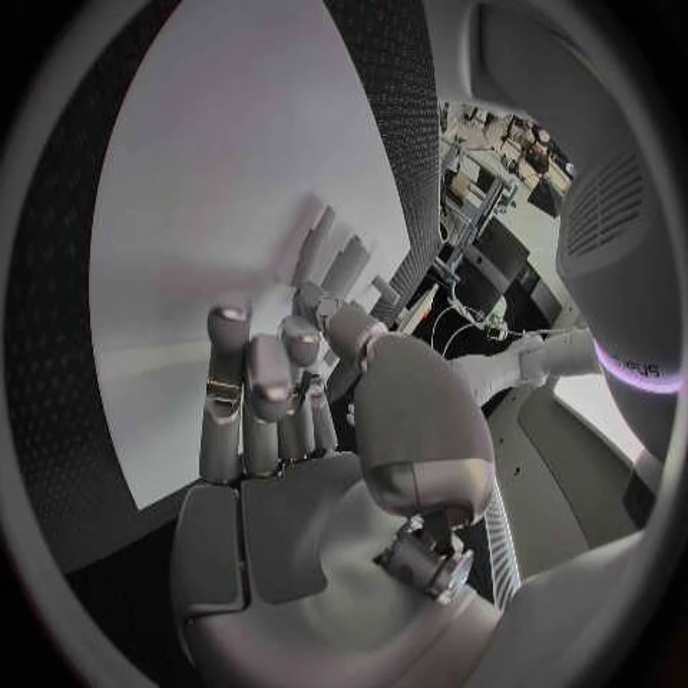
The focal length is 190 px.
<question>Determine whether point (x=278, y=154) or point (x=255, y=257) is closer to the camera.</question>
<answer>point (x=278, y=154)</answer>
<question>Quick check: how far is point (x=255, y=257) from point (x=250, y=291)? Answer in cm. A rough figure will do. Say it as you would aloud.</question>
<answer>two centimetres</answer>
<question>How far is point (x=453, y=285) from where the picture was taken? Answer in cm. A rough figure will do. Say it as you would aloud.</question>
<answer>one hundred five centimetres</answer>
